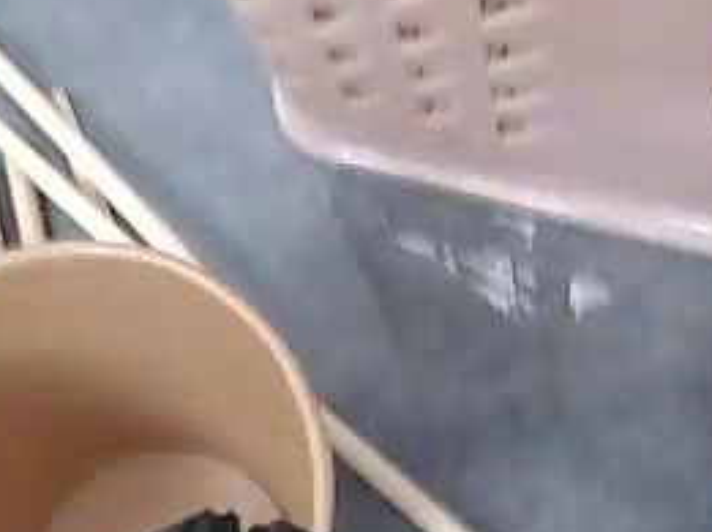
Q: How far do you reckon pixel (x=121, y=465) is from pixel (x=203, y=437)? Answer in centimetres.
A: 2.2 cm
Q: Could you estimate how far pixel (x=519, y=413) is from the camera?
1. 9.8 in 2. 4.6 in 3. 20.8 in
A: 1.
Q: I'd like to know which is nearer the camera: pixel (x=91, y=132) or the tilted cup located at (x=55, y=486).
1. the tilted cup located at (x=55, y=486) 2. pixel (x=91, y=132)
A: 1.
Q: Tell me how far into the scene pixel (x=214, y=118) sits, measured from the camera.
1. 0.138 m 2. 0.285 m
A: 2.
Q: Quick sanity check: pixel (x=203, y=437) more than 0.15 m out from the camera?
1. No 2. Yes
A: 2.
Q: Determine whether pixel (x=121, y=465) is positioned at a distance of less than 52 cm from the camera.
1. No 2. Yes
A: 2.
